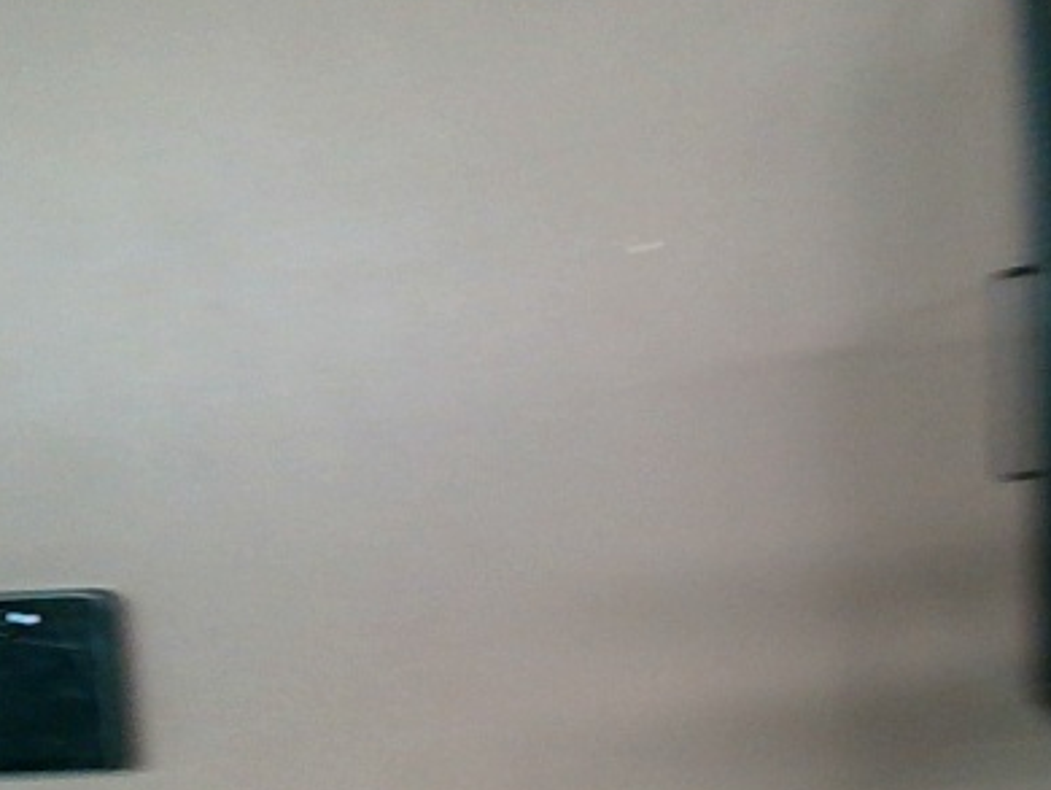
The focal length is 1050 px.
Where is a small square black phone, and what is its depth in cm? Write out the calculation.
Position in the image: (41, 680)
Opposite edges: (34, 591), (45, 771)
Apparent size = sqrt((45 - 34)^2 + (771 - 591)^2) = 180 px
Real size ≈ 8.3 cm
Distance = focal length * real size / apparent size = 1050 * 8.3 / 180 = 48.4 cm
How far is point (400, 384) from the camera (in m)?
0.456
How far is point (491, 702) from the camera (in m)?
0.473
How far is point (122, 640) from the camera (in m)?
0.468
